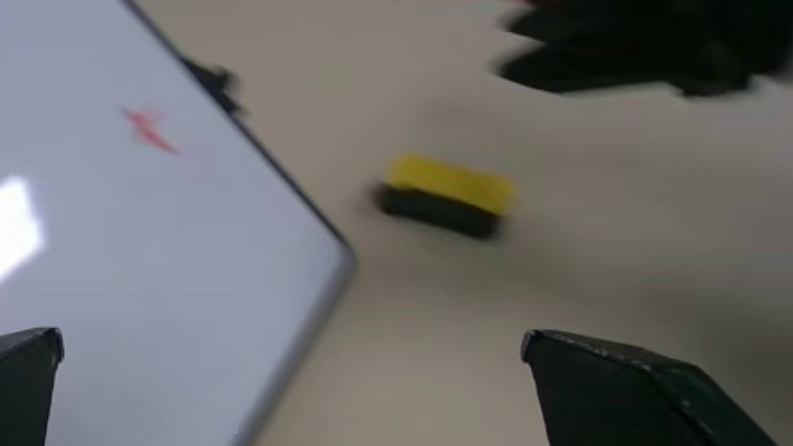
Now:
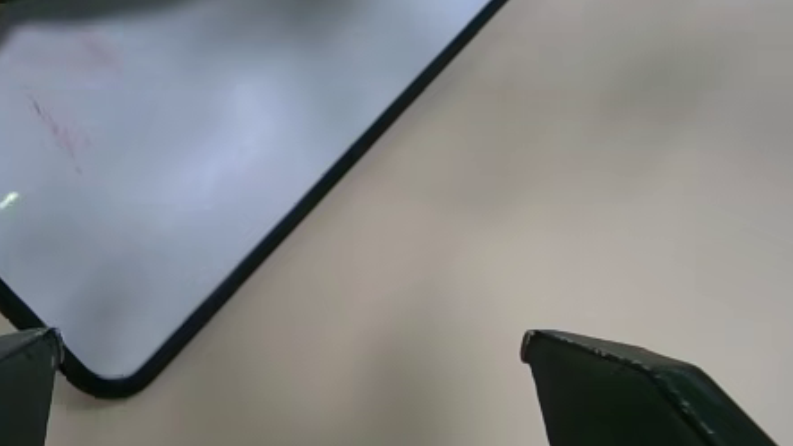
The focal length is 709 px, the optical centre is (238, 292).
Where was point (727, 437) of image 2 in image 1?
on the gripper
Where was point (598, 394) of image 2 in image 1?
on the gripper
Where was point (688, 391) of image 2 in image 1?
on the gripper
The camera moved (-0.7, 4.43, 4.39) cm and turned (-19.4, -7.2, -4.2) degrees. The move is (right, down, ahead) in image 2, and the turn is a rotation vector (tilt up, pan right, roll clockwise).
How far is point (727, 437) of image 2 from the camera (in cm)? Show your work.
Match in image 1: it moves with the camera, so can't triangulate
Depth ≈ 6.7 cm
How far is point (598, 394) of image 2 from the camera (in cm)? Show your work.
Match in image 1: it moves with the camera, so can't triangulate
Depth ≈ 8.6 cm
